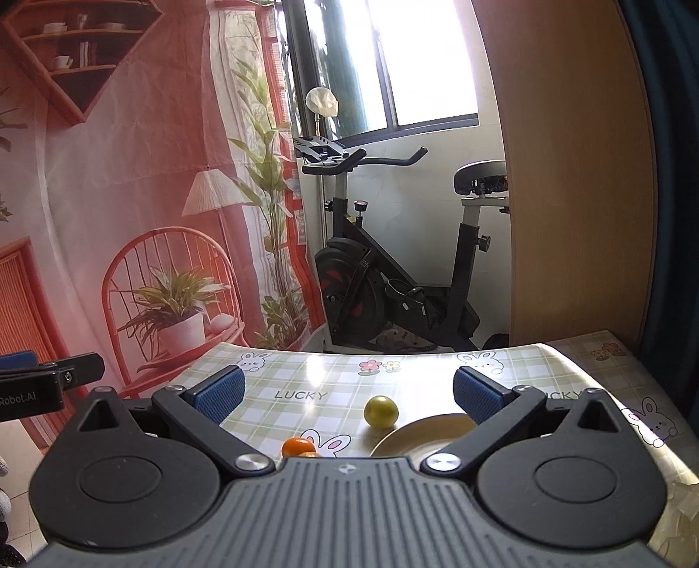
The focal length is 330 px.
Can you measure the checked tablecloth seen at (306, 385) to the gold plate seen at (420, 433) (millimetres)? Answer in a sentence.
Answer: In the real scene, the checked tablecloth seen at (306, 385) and the gold plate seen at (420, 433) are separated by 240mm, point to point.
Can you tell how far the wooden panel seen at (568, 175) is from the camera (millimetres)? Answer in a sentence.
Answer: Relative to the camera, the wooden panel seen at (568, 175) sits at a depth of 468mm.
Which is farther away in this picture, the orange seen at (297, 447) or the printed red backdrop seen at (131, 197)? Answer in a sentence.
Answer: Of the pair the orange seen at (297, 447) and the printed red backdrop seen at (131, 197), the one farther out is the printed red backdrop.
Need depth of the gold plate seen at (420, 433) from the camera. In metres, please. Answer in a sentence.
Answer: The gold plate seen at (420, 433) lies at roughly 0.375m from the camera.
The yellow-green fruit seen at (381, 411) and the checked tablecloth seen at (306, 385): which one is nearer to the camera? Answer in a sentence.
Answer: For the yellow-green fruit seen at (381, 411) versus the checked tablecloth seen at (306, 385), closer to the camera is the yellow-green fruit.
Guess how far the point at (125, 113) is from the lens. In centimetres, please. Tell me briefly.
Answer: The point at (125, 113) sits 60.2cm from the camera.
